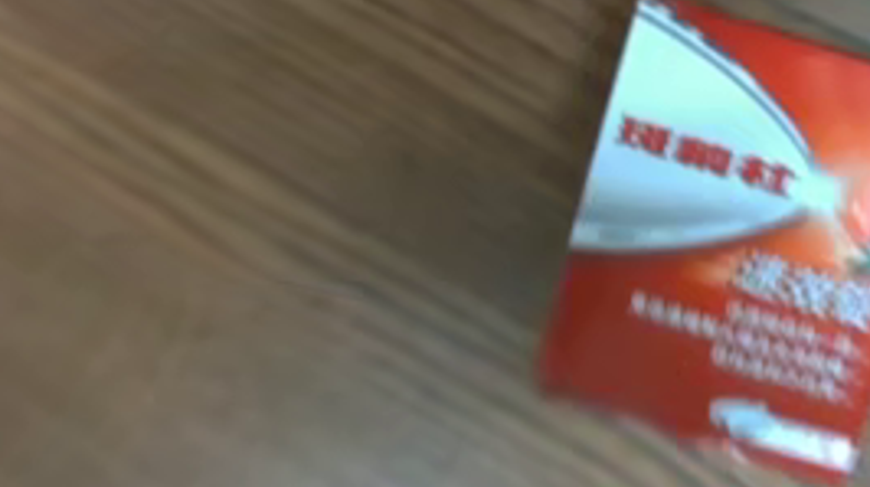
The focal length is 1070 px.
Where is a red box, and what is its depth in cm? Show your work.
Location: (780, 148)
Opposite edges: (691, 438), (817, 42)
Apparent span = sqrt((817 - 691)**2 + (438 - 42)**2) = 416 px
Actual span ~ 8.5 cm
Depth = focal length * actual span / apparent span = 1070 * 8.5 / 416 = 21.9 cm
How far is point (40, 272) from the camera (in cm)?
27.3
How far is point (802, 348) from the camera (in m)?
0.218
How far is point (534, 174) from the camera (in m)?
0.252
